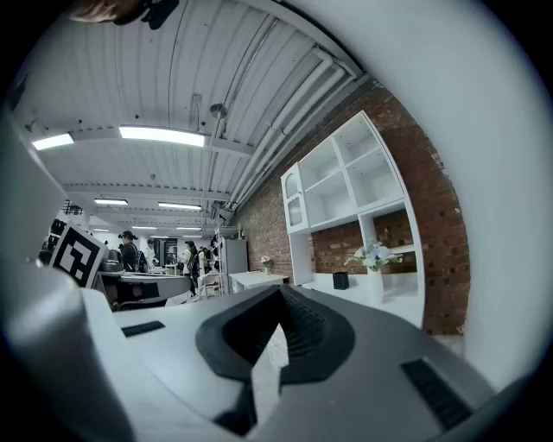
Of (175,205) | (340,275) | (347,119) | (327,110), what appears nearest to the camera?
(340,275)

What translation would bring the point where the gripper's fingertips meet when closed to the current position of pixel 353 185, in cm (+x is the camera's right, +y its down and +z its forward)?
(48.1, -28.6, 64.3)

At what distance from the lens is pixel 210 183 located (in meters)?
2.888

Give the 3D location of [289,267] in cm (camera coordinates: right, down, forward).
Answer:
(13.2, 62.5, 172.1)

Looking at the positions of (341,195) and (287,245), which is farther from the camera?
(287,245)

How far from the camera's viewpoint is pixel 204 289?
108.13 inches

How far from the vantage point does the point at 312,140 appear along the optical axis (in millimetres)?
1408

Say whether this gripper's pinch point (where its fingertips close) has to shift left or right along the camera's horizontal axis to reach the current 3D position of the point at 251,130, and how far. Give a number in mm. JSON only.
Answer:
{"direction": "left", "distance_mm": 421}

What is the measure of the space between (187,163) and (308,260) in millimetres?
2705

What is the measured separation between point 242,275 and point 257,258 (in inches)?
21.86

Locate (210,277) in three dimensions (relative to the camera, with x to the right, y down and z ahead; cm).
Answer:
(-170.9, 139.0, 286.7)

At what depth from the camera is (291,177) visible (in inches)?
48.37

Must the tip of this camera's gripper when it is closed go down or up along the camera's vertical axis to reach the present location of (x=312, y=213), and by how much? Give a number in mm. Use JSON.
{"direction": "up", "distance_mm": 119}

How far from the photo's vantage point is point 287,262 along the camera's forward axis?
175.6 centimetres

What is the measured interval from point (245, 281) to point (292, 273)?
2.044 feet

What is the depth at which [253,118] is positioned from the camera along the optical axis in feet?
4.982

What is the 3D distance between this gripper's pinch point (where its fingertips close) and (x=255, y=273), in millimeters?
2322

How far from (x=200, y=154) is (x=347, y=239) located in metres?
2.573

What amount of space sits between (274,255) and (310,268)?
874 millimetres

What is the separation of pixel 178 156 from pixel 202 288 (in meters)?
2.910

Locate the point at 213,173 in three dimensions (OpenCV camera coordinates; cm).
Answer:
(-142.8, -104.1, 257.5)

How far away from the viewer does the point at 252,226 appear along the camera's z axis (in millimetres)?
2837

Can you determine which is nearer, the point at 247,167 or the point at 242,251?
the point at 247,167

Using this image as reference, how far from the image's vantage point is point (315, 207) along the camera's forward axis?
1.118 m

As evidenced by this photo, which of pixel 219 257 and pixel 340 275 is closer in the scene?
pixel 340 275

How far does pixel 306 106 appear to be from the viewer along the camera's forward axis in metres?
1.072

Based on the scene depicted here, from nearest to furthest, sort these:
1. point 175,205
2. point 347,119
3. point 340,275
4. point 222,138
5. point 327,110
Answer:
1. point 340,275
2. point 347,119
3. point 327,110
4. point 222,138
5. point 175,205
